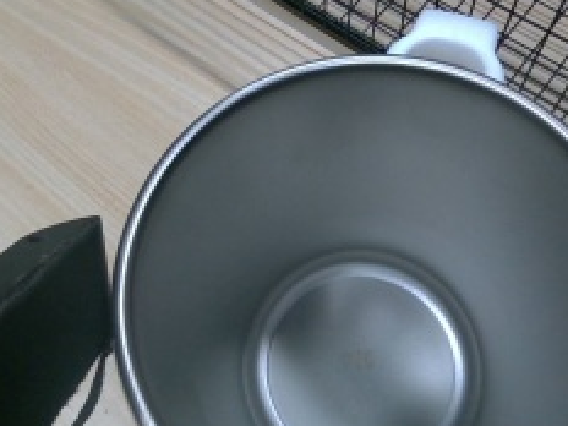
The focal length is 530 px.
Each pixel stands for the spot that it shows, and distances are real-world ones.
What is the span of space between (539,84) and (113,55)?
0.19 meters

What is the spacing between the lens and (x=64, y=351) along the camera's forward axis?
7.5 cm

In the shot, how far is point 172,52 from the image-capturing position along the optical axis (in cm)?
24.3

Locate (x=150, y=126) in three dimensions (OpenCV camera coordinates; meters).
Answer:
(-0.055, -0.037, 0.226)

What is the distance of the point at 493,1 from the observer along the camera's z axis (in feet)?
0.70

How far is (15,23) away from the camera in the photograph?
0.852ft

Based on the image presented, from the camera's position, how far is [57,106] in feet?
0.77

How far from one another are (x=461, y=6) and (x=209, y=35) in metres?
0.12

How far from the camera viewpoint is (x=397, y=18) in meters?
0.24

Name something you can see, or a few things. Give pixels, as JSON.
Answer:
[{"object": "steel cup", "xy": [388, 282]}]

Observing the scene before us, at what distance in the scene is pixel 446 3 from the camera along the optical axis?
0.24m

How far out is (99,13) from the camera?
0.845 ft

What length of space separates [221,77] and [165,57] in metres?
0.03

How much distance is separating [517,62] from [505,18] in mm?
25

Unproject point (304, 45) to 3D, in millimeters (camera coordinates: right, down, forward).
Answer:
(10, -75, 237)
